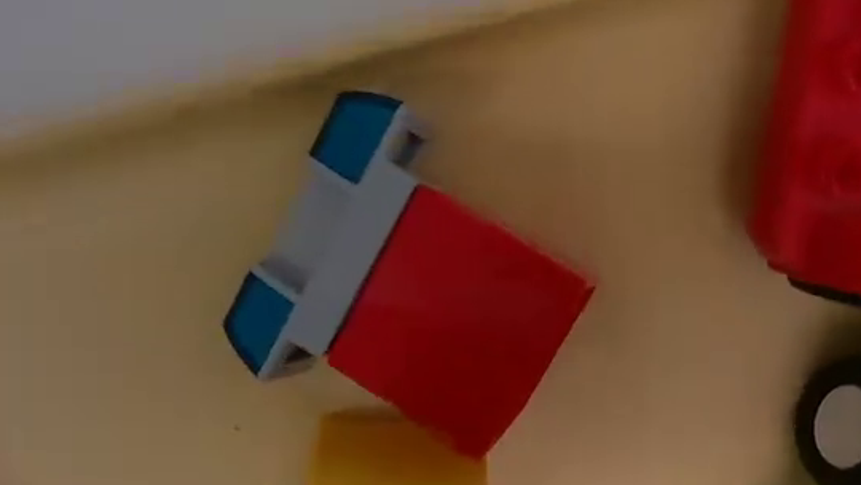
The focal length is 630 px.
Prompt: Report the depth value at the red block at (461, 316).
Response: Depth: 9.7 cm.

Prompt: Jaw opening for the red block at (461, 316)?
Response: About 3.2 cm across.

